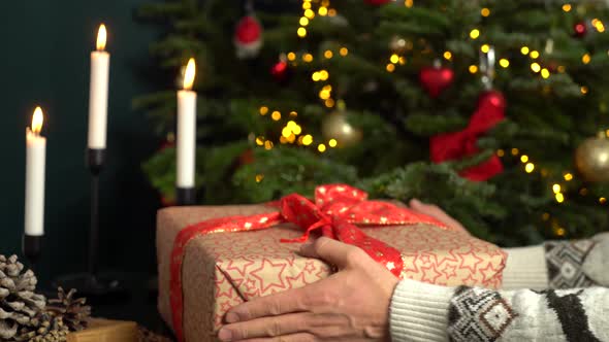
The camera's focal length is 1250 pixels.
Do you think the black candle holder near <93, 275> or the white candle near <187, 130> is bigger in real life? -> That's the black candle holder.
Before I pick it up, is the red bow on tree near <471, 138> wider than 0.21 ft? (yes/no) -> Yes.
